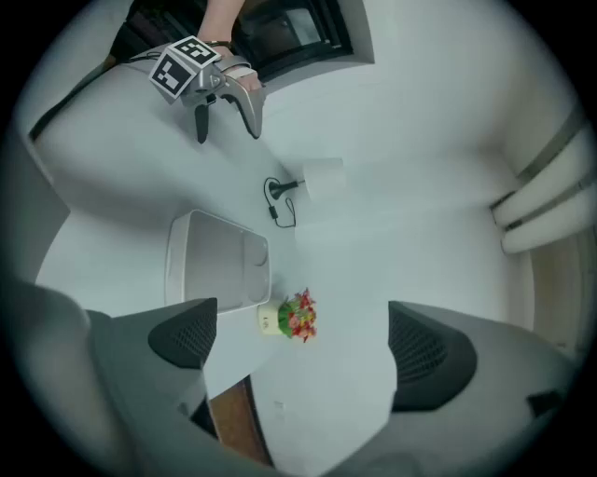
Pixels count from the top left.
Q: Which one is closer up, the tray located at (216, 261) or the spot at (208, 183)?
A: tray located at (216, 261)
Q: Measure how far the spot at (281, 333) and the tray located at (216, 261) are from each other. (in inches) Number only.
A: 13.5
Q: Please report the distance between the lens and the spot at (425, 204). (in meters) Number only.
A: 0.662
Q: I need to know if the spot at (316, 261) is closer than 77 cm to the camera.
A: no
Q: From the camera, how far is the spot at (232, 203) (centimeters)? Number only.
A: 43.3
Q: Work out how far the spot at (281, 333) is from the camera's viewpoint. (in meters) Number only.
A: 0.422
